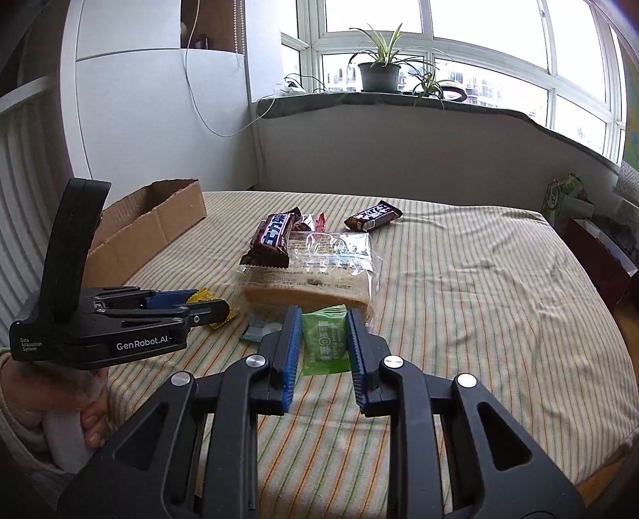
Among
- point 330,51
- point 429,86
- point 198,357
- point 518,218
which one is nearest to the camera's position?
point 198,357

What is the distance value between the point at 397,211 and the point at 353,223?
0.223 ft

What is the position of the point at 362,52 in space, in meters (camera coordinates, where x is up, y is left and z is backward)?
(0.630, -0.131, -0.580)

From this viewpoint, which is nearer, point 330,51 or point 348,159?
point 348,159

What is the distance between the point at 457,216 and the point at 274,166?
70.4 centimetres

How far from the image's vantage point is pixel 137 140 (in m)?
0.388

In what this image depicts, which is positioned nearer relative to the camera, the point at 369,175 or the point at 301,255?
the point at 301,255

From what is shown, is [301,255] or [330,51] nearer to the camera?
[301,255]

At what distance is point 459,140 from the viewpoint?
2.021 feet

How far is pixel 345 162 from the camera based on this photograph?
0.771 meters

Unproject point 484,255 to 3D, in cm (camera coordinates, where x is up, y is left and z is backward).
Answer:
(-0.4, -19.8, -25.1)

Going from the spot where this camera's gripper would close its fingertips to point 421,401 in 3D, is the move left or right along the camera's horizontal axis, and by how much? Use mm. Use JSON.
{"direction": "right", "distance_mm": 27}

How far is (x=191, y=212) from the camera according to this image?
342 millimetres

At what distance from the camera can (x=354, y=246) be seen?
0.211 meters

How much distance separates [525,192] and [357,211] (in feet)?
2.380

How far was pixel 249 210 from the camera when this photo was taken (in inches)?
14.94

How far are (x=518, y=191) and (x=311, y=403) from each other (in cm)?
89.7

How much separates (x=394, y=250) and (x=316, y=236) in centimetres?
9.9

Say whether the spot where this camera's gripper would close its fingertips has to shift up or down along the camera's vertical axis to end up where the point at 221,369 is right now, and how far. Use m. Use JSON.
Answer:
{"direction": "down", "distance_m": 0.050}

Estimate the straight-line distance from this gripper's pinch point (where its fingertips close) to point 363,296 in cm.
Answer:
5.4

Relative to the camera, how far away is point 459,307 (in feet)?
0.632

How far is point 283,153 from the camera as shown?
82.1 cm

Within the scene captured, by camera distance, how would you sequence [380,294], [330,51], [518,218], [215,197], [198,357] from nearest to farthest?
1. [198,357]
2. [380,294]
3. [518,218]
4. [215,197]
5. [330,51]

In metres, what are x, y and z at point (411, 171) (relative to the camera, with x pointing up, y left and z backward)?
(0.258, -0.290, -0.720)

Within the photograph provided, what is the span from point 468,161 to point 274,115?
662mm

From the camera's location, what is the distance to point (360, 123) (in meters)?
0.687

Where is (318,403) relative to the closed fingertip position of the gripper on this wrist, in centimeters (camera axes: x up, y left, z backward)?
(-6.0, 0.3, -0.7)
